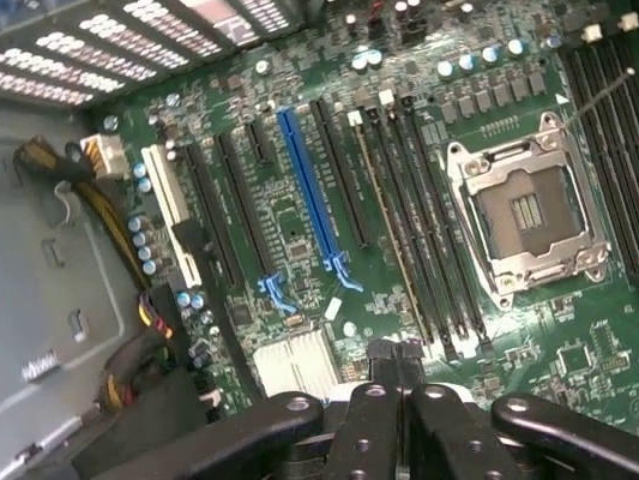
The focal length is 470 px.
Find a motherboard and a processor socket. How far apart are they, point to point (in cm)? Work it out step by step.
Motherboard: at (438, 168), depth ≈ 27.9 cm
Processor socket: at (526, 209), depth ≈ 27.5 cm
Gap in the image plane ≈ 5.7 cm
Depth gap = 27.9 − 27.5 = 0.4 cm
Distance = √(gap in the image plane² + depth gap²) = √(5.7² + 0.4²) = 5.7 cm
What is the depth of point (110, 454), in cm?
19.6
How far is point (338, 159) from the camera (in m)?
0.274
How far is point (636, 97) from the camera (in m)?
0.264
